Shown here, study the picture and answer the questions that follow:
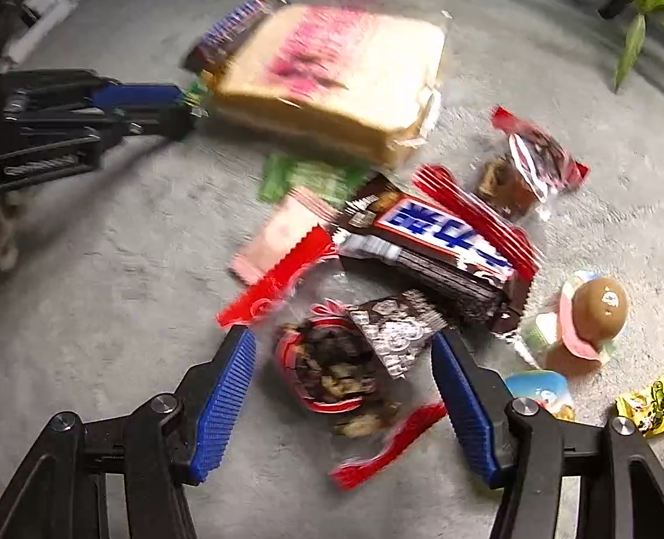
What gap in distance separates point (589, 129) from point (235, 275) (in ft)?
0.66

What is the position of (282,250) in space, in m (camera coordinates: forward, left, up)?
(0.157, 0.022, 0.008)

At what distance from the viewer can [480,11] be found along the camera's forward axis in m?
0.19

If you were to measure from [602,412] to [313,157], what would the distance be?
179 millimetres

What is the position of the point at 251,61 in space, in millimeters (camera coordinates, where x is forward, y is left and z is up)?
(158, 42, 105)

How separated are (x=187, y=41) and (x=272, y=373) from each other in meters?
0.25

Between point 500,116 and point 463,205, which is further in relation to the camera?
point 500,116

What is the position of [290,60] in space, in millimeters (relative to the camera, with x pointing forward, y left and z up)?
(152, 20, 100)

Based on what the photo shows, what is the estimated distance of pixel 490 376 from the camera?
0.09 metres

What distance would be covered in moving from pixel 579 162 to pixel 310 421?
16.3cm

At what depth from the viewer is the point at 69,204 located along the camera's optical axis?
195mm

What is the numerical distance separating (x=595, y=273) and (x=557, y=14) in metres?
0.20

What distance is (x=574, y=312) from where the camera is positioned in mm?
121

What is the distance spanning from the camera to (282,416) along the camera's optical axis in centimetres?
13.7

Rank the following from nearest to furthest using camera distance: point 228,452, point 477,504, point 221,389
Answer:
point 221,389
point 477,504
point 228,452

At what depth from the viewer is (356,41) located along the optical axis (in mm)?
148

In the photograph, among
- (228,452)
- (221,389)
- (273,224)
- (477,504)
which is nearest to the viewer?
(221,389)

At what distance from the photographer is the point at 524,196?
4.66 inches

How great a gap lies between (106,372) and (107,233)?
3.15 inches

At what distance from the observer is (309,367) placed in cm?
12.3

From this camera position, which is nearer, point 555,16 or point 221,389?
point 221,389

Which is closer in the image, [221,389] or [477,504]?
[221,389]

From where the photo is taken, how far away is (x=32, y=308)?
177 mm
